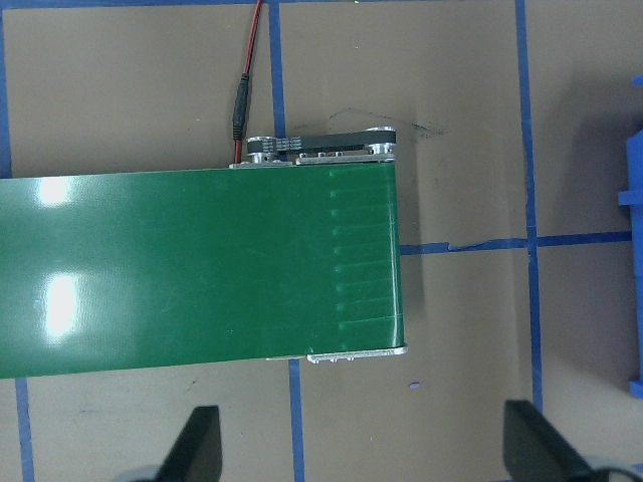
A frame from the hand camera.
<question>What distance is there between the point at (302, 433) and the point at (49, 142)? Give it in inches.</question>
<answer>Best guess: 13.8 inches.</answer>
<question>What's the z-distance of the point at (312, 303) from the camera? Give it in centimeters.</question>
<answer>Estimated at 37.0 centimeters.</answer>
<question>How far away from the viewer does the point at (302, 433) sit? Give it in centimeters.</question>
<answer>43.9 centimeters.</answer>
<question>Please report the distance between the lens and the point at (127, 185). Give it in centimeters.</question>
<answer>The camera is 35.4 centimeters from the point at (127, 185).</answer>
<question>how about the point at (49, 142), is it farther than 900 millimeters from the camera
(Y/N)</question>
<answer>N.</answer>
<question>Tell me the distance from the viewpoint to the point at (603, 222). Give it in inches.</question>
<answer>Around 18.2 inches.</answer>
